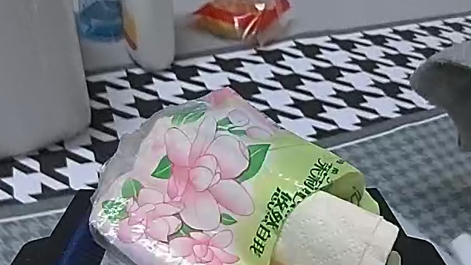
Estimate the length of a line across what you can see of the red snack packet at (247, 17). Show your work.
Physical size ≈ 7.8 cm
Opposite edges: (192, 16), (281, 19)
Apparent size = √((281 - 192)² + (19 - 16)²) = 89 px
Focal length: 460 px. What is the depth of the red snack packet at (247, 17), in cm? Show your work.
Distance = focal length · physical size / apparent size = 460 · 7.8 / 89 = 40.3 cm
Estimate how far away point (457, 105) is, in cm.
18.7
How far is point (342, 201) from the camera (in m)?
0.095
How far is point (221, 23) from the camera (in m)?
0.389
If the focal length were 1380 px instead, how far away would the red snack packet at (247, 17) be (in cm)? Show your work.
Distance = focal length · physical size / apparent size = 1380 · 7.8 / 89 = 120.9 cm
